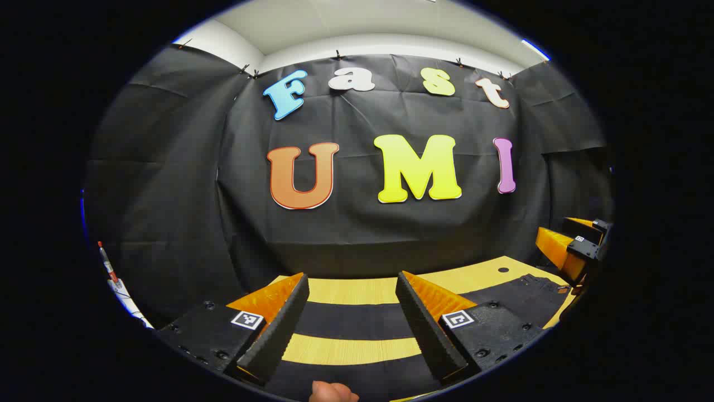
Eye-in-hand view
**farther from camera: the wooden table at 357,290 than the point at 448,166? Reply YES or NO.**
NO.

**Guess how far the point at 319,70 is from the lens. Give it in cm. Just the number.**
69.2

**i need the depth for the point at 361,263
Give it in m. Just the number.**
0.672

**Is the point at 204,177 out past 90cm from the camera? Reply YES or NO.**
NO.

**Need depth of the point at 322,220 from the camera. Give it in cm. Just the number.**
65.8

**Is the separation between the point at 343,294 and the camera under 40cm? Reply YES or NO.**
NO.

